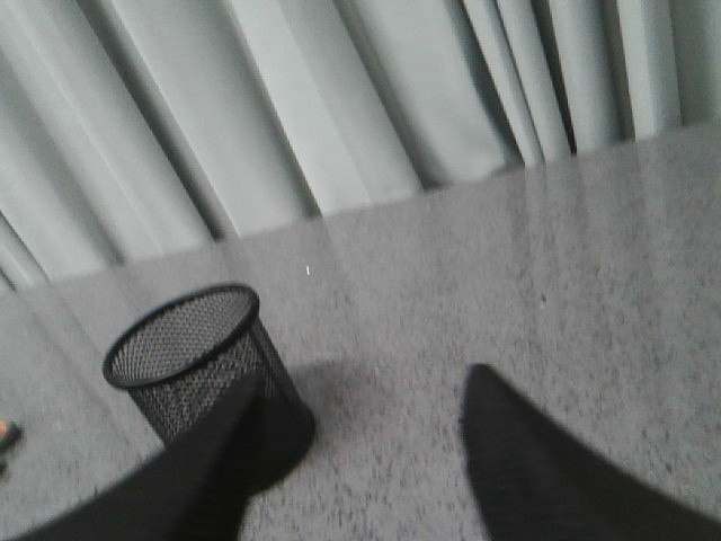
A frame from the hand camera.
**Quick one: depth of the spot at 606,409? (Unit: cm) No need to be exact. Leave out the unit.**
29

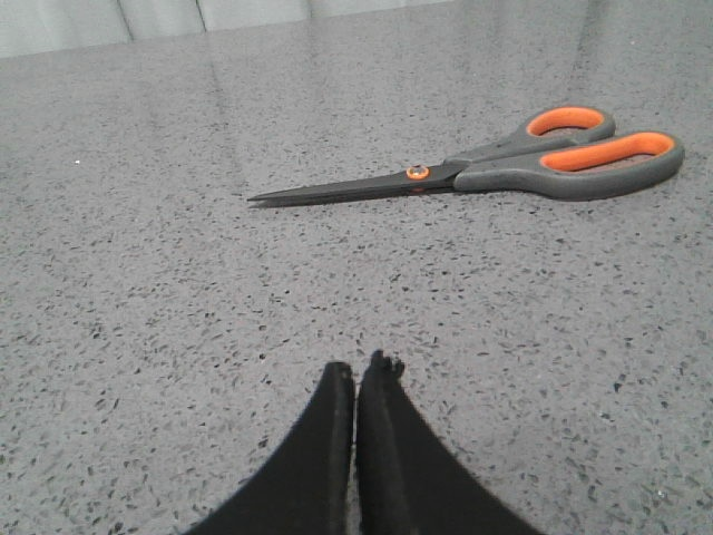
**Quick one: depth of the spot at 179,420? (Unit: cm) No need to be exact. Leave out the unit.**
17

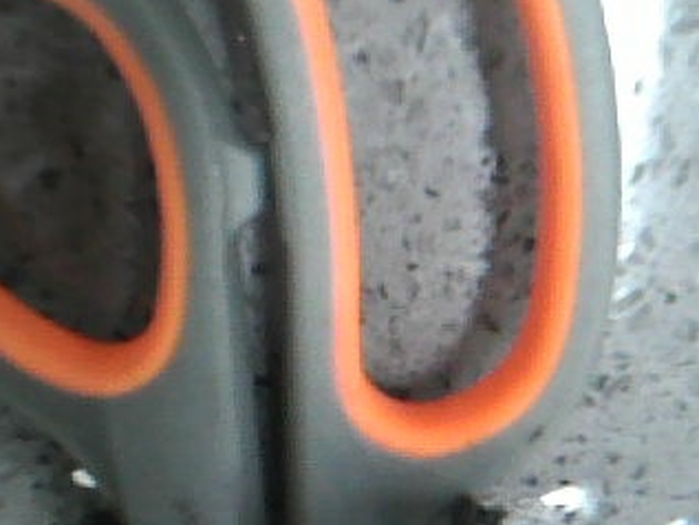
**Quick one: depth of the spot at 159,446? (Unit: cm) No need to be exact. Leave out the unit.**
10

